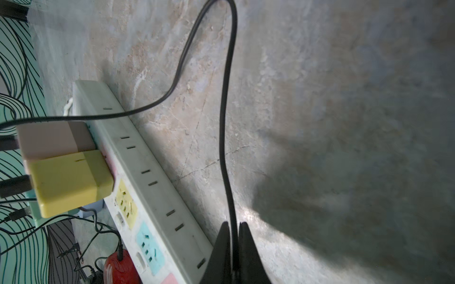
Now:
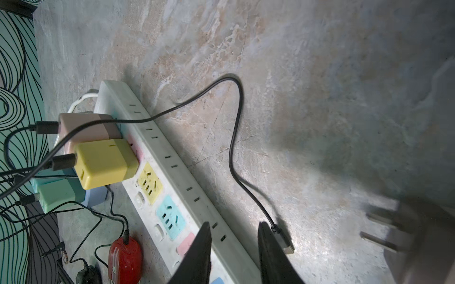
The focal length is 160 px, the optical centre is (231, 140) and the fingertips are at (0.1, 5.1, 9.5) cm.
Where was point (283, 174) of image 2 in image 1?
[289, 203]
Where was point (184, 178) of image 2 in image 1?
[165, 199]
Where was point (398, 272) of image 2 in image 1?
out of view
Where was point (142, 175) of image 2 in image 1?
[119, 194]
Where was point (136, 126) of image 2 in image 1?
[107, 135]
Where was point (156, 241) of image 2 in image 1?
[139, 271]
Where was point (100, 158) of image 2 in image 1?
[61, 178]
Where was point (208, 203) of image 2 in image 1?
[194, 231]
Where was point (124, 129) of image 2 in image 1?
[97, 138]
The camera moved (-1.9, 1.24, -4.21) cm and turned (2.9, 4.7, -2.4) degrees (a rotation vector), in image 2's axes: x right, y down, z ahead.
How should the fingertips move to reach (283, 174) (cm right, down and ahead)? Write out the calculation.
Match in image 1: (289, 203)
Lens distortion: small
With the camera's turn undone = (289, 203) rotated by (-2.9, -4.7, 2.4) degrees = (273, 213)
Disparity in y = 213 - 174 = 39 px
Pixels from centre = 213 - 140 = 73 px
Depth = (focal length * move down - pixels from centre * move ahead) / disparity = (160 * 1.24 - 73 * (-4.21)) / 39 = (198.4 - (-307.33)) / 39 = 505.73 / 39 = 13.0 cm
Right of the camera ~ 4.2 cm
Down from the camera ~ 2.5 cm
Offset = (right, down, depth) - fingertips = (4.2, 2.5, 13.0) - (0.1, 5.1, 9.5) = (4.1, -2.6, 3.5) cm
Between the fingers? no
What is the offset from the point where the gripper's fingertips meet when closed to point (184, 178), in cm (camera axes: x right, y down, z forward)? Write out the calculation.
Match in image 1: (165, 199)
Lens distortion: small
With the camera's turn undone = (165, 199) rotated by (-2.9, -4.7, 2.4) degrees = (145, 208)
Disparity in x = 145 - 184 = -39 px
Pixels from centre = 145 - 231 = -86 px
Depth = (focal length * move right - pixels from centre * move ahead) / disparity = (160 * (-1.9) - (-86) * (-4.21)) / (-39) = (-304 - 362.06) / (-39) = -666.06 / (-39) = 17.1 cm
Right of the camera ~ -5.0 cm
Down from the camera ~ 3.9 cm
Offset = (right, down, depth) - fingertips = (-5.0, 3.9, 17.1) - (0.1, 5.1, 9.5) = (-5.1, -1.2, 7.6) cm
Between the fingers? no
